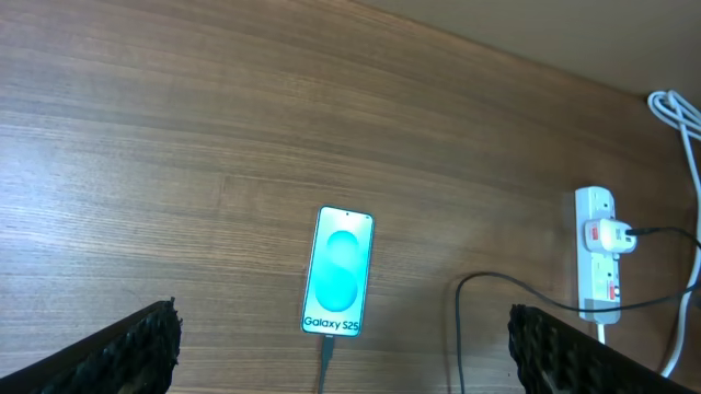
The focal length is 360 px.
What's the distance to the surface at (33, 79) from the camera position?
About 14.4 inches
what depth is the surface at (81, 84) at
About 14.9 inches
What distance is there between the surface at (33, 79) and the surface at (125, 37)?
About 4.0 inches
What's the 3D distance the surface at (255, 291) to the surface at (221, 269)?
About 1.7 inches
